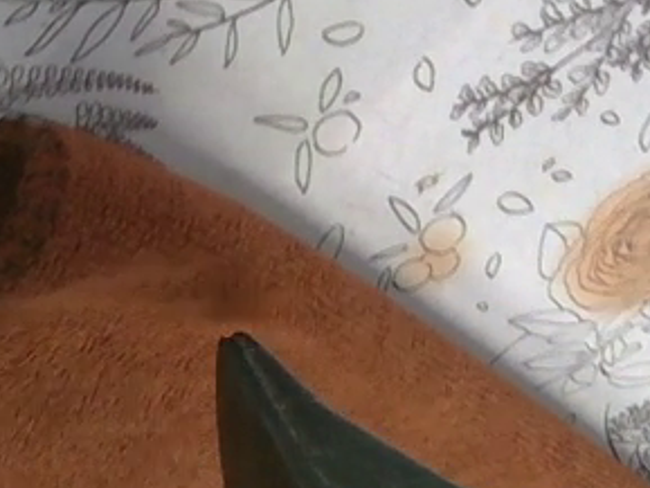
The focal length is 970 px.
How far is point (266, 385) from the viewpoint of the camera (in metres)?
0.120

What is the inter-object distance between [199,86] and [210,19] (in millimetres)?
11

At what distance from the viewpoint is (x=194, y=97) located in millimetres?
139

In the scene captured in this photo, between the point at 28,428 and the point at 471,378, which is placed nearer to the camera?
the point at 28,428

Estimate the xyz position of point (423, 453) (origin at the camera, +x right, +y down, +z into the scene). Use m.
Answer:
(0.020, 0.044, 0.215)

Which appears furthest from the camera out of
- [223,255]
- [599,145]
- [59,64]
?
[599,145]

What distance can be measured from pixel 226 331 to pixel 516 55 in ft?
0.211

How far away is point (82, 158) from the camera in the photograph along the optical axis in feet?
0.427

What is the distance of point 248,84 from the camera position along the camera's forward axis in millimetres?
142

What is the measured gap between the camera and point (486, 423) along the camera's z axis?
0.713ft

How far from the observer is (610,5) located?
165mm

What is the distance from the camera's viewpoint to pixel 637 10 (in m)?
0.168

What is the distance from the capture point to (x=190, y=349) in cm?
16.5

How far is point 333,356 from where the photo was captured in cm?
17.9

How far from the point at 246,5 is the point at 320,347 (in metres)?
0.067

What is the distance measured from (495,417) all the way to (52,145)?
0.411 ft

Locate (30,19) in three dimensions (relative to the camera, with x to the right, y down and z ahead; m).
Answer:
(-0.038, -0.029, 0.120)

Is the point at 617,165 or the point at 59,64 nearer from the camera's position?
the point at 59,64

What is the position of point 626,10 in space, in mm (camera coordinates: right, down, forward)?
(47, -38, 167)

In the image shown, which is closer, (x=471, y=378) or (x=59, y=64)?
(x=59, y=64)

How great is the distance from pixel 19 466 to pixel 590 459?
0.473ft

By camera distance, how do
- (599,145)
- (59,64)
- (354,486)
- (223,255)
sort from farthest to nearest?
1. (599,145)
2. (223,255)
3. (59,64)
4. (354,486)
